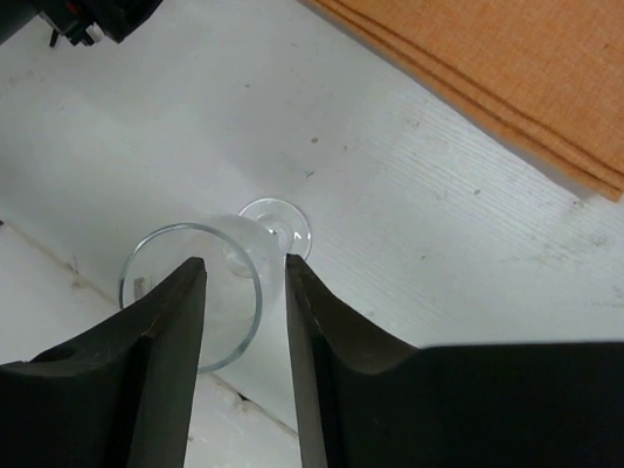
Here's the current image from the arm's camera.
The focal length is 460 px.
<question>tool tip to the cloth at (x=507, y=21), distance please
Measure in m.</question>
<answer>0.297 metres</answer>
